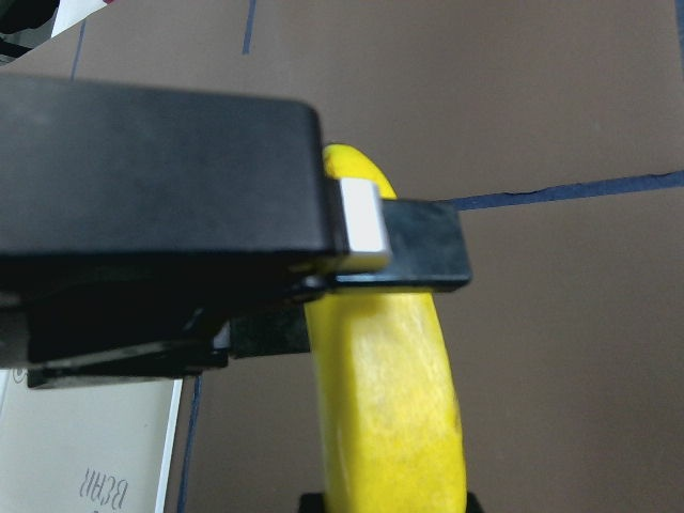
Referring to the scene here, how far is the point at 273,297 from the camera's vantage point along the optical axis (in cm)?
9.4

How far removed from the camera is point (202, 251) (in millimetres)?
68

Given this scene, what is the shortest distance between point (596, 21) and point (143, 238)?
1.216 feet

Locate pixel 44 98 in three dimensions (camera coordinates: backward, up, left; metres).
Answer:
(-0.066, 0.021, 0.040)

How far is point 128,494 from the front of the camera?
48.1cm

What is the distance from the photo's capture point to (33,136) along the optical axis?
0.209 feet

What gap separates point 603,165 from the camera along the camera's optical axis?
1.027 feet

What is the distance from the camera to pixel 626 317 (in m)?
0.287

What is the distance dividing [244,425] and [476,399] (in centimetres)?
20.7

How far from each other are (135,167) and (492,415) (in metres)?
0.299

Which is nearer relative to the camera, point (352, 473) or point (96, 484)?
point (352, 473)

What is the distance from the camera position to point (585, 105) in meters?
0.327

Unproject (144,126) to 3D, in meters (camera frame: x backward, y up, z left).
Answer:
(-0.070, 0.018, 0.028)

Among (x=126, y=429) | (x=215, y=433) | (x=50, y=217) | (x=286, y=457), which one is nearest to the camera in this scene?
(x=50, y=217)

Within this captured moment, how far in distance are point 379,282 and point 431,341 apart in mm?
35

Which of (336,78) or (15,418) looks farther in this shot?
(15,418)

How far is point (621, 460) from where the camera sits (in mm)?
272

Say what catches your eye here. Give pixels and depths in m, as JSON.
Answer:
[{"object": "banana", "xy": [391, 397], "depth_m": 0.118}]
